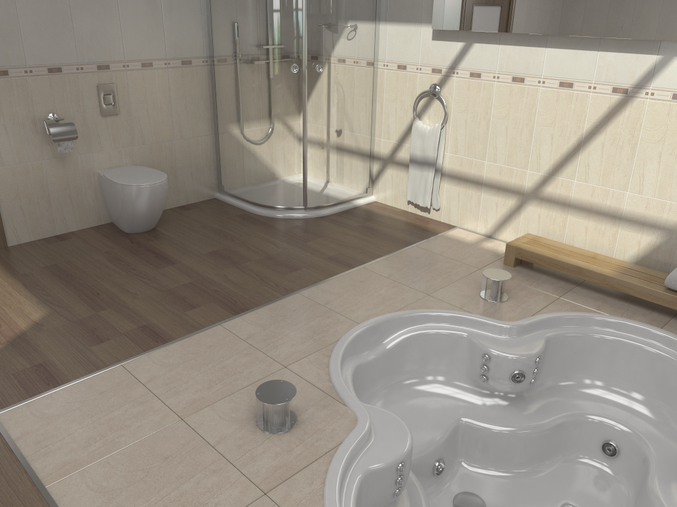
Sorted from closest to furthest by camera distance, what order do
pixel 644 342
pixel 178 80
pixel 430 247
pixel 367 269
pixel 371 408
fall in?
pixel 371 408, pixel 644 342, pixel 367 269, pixel 430 247, pixel 178 80

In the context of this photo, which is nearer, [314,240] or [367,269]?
[367,269]

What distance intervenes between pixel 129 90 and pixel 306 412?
2.72m

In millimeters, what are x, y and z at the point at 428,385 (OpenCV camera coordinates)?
(458, 678, 2997)

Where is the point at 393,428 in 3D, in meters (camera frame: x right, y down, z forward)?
(0.21, 0.67, 2.23)

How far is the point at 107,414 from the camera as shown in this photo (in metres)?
2.20

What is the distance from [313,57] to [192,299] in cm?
184

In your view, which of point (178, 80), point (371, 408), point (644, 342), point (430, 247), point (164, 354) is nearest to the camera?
point (371, 408)

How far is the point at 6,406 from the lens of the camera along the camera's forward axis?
223 cm

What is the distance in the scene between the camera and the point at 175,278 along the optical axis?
10.8ft

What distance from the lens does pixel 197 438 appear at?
2087 mm

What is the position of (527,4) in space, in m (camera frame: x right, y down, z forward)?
(1.06, -1.40, 3.30)

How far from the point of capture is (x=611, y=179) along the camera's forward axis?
130 inches

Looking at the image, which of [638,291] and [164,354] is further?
[638,291]

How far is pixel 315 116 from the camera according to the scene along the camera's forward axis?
4040 millimetres

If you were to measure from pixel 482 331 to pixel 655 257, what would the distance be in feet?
3.79

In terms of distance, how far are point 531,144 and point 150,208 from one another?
2.43 m

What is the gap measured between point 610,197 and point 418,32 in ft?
5.48

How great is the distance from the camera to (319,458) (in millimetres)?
2007

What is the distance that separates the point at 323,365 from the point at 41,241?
7.51ft

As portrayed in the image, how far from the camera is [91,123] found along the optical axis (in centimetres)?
381

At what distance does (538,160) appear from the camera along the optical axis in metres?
3.58

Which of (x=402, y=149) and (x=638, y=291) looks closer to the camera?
(x=638, y=291)
